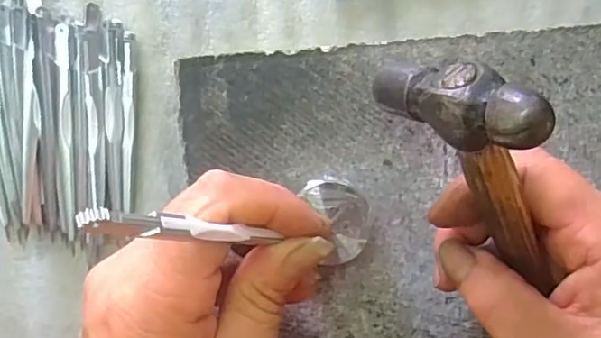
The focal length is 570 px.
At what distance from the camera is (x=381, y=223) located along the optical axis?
0.806ft

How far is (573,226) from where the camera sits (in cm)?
18.2

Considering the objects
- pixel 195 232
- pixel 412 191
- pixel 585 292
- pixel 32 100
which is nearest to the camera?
pixel 195 232

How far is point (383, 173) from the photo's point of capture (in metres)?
0.24

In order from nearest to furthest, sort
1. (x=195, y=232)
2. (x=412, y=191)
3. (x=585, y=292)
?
1. (x=195, y=232)
2. (x=585, y=292)
3. (x=412, y=191)

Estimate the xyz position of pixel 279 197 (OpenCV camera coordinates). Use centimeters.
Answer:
(-0.7, 0.9, 18.3)

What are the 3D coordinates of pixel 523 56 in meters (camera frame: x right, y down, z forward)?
(0.100, -0.050, 0.244)

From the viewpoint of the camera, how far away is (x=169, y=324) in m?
0.17

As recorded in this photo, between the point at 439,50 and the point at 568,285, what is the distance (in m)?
0.11

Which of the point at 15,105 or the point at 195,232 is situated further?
the point at 15,105

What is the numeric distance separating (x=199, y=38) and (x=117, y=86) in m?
0.05

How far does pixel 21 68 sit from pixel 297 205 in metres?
0.17

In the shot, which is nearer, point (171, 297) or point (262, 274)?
point (171, 297)

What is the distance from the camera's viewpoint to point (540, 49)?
0.801 feet

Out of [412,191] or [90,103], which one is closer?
[412,191]

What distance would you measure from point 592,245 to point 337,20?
0.17m

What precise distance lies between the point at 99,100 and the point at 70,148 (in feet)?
0.09

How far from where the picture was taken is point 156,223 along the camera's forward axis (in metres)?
0.14

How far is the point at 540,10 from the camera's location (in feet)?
0.99

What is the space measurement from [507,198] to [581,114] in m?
0.10

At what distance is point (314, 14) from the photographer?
29.5 cm

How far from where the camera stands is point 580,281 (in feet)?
0.61

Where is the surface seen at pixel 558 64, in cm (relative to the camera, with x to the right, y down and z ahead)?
(11.6, -4.7, 24.5)
